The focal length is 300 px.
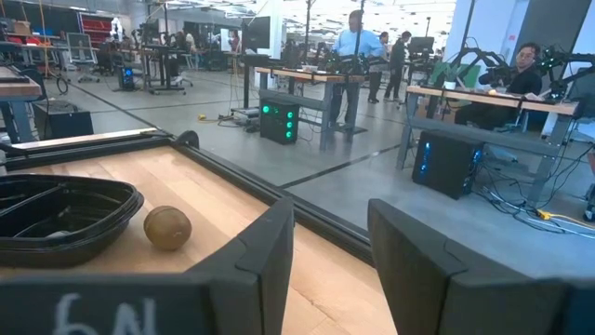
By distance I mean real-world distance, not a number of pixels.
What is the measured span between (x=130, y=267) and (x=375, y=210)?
0.351m

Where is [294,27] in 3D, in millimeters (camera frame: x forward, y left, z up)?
(3965, 26, 1843)

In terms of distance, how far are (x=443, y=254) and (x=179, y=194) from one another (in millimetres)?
526

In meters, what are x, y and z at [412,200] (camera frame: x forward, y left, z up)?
(2.426, -0.941, -0.274)

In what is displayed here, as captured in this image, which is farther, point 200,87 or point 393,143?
point 200,87

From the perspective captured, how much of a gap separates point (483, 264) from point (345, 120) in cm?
398.6

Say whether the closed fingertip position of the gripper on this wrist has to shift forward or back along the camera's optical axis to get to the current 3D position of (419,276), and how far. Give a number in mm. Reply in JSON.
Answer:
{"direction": "back", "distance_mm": 40}

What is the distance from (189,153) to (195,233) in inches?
13.24

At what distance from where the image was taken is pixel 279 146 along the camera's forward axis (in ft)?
11.117

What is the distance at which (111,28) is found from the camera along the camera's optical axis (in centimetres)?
476.1

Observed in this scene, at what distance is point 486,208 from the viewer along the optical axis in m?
2.398

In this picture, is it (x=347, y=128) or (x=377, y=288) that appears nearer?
(x=377, y=288)

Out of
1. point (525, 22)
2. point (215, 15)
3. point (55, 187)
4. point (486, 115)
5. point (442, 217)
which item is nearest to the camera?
point (55, 187)

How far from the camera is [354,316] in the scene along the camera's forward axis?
0.307m

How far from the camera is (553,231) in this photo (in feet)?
6.992

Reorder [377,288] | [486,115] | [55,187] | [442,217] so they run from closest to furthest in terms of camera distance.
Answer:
[377,288] < [55,187] < [442,217] < [486,115]

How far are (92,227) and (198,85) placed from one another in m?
5.428

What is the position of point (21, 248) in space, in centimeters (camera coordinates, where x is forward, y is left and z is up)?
(31.4, 29.0, -8.7)

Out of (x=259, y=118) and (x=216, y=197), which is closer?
(x=216, y=197)

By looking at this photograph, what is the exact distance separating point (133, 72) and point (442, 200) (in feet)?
16.627

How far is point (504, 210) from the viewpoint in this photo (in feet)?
7.858

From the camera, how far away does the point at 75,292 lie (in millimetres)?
34

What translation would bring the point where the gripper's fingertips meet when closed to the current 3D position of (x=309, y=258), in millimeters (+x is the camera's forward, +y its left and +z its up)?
(285, -6, -102)

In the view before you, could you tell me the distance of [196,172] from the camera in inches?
25.03

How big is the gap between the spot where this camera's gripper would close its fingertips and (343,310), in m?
0.246

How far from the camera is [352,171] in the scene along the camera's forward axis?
9.486 ft

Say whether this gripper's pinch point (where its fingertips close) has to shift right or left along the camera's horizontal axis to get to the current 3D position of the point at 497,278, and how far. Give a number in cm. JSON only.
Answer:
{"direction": "right", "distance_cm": 2.7}
